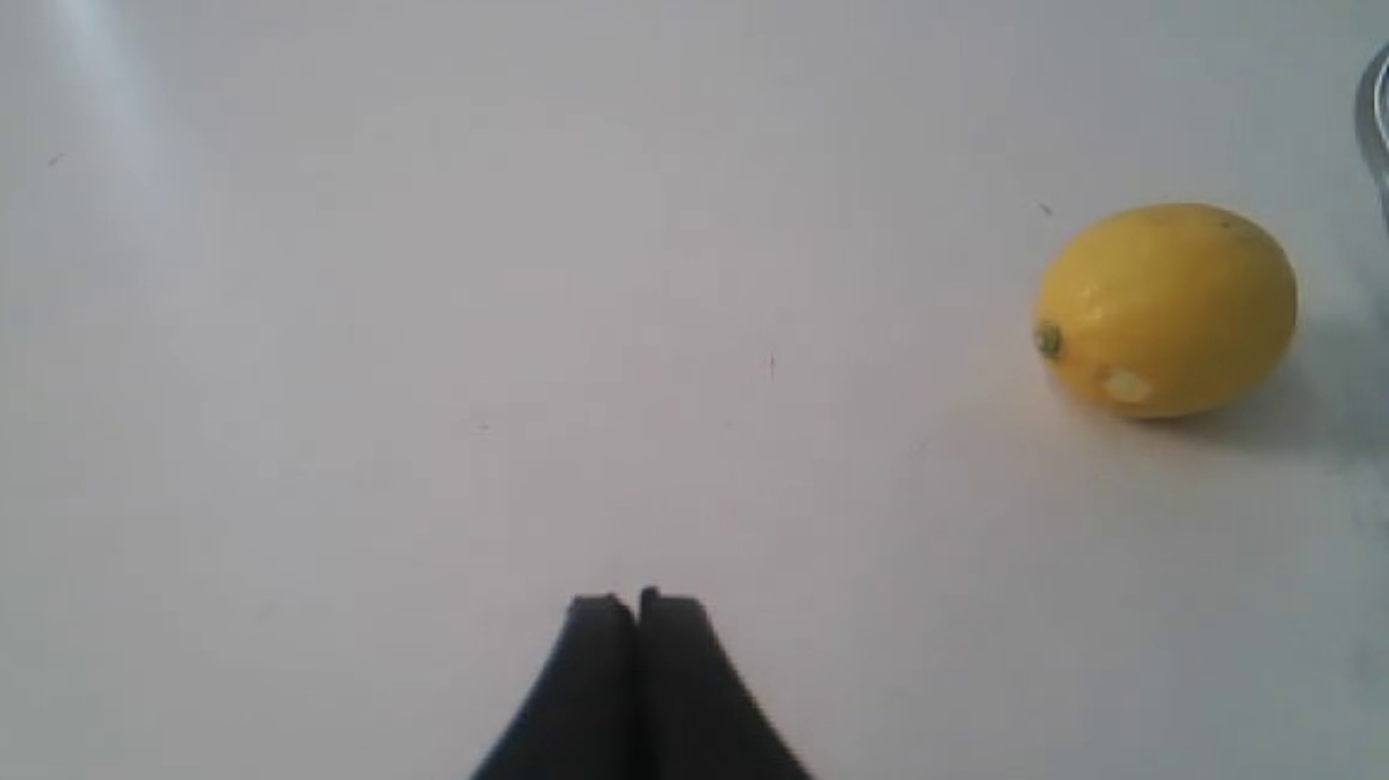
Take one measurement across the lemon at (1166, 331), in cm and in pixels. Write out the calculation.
Actual size ≈ 5.5 cm
Opposite edges: (1166, 204), (1166, 419)
Size in the image = 419 - 204 = 215 px
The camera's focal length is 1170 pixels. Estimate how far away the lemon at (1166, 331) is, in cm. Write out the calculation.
Distance from the camera = focal length * actual size / size in the image = 1170 * 5.5 / 215 = 29.9 cm
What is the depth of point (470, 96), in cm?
47.0
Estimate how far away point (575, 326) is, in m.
0.359
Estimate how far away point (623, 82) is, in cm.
47.5
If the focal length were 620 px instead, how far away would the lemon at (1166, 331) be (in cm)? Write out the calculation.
Distance from the camera = focal length * actual size / size in the image = 620 * 5.5 / 215 = 15.9 cm
